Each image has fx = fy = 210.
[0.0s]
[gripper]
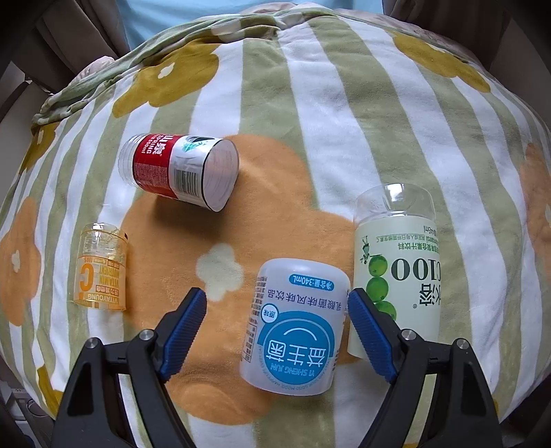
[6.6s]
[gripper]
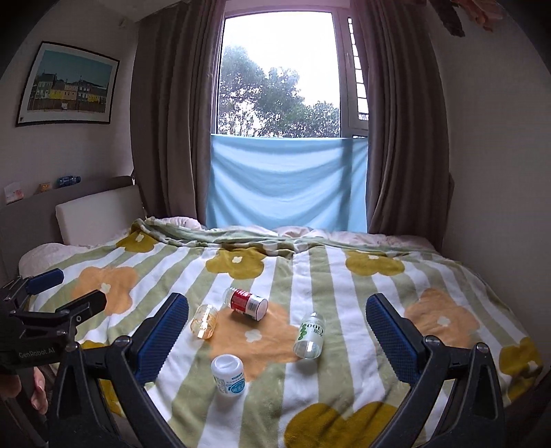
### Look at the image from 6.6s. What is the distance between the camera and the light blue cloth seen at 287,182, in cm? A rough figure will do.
The distance between the lens and the light blue cloth seen at 287,182 is 134 cm.

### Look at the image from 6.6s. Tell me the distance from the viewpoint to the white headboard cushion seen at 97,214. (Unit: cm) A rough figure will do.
The camera is separated from the white headboard cushion seen at 97,214 by 85 cm.

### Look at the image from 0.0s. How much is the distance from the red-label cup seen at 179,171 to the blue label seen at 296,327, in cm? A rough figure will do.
Measured in 3D, the distance from the red-label cup seen at 179,171 to the blue label seen at 296,327 is 14 cm.

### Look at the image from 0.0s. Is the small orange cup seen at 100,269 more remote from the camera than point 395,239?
yes

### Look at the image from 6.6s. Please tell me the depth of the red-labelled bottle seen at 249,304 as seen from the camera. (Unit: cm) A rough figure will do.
The red-labelled bottle seen at 249,304 sits 55 cm from the camera.

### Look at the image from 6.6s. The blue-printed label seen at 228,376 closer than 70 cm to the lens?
yes

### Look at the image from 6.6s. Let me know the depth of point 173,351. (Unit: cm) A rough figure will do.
The range from the camera to point 173,351 is 41 cm.

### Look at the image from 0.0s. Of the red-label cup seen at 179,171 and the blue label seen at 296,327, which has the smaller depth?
When the red-label cup seen at 179,171 and the blue label seen at 296,327 are compared by distance to the camera, the closer is the blue label.

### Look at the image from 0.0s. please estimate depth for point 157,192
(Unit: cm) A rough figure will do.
Point 157,192 sits 18 cm from the camera.

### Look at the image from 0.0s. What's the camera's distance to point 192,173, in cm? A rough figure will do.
Point 192,173 lies at roughly 15 cm from the camera.

